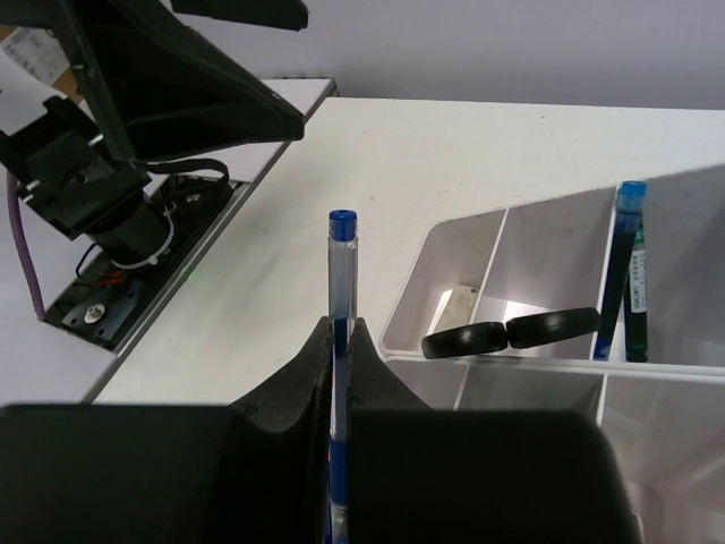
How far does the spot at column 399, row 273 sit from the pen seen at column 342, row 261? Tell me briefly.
Looks like 22.2 centimetres.
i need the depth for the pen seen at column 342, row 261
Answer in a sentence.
I'd estimate 13.0 centimetres.
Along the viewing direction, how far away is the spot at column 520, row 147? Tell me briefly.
About 40.4 centimetres.
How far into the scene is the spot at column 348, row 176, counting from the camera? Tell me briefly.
Close to 44.0 centimetres.
